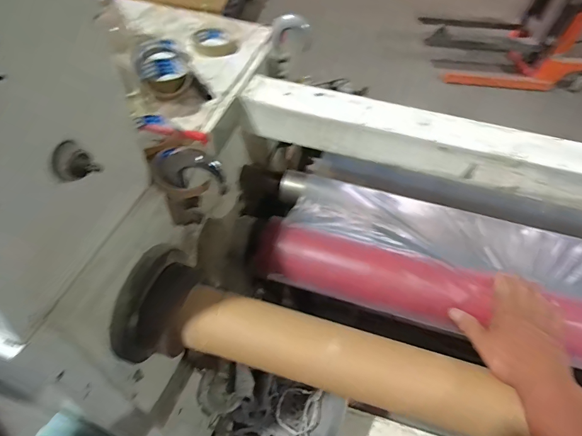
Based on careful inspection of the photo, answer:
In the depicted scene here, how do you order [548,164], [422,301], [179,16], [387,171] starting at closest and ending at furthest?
[422,301] < [548,164] < [179,16] < [387,171]

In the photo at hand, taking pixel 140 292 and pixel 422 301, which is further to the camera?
pixel 422 301

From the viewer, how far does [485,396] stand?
0.407 m

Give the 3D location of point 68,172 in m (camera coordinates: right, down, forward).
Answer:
(-0.197, -0.040, 0.320)

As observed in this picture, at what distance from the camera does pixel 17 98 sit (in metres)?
0.280

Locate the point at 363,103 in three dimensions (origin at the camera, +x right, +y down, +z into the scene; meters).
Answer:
(0.126, -0.199, 0.629)

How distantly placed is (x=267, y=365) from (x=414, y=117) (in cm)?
45.1

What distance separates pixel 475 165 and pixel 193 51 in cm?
55.6

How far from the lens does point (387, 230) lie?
599 mm

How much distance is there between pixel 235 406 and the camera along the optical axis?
2.903 ft

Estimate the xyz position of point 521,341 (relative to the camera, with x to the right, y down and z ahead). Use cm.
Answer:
(26.4, 14.1, 42.4)

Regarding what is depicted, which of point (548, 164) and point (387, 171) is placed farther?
point (387, 171)

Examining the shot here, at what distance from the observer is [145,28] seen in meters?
0.790

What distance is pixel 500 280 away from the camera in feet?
1.670

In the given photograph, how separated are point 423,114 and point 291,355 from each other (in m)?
0.442

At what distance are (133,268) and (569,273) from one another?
75.8 centimetres

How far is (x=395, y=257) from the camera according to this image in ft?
1.697

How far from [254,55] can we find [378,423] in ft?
3.800

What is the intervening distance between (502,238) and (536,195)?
99 mm

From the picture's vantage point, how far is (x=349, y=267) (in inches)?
20.79

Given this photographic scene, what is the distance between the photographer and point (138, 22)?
30.47 inches

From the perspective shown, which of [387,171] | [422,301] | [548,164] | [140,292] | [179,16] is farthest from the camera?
[387,171]

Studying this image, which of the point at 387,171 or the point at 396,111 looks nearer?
the point at 396,111
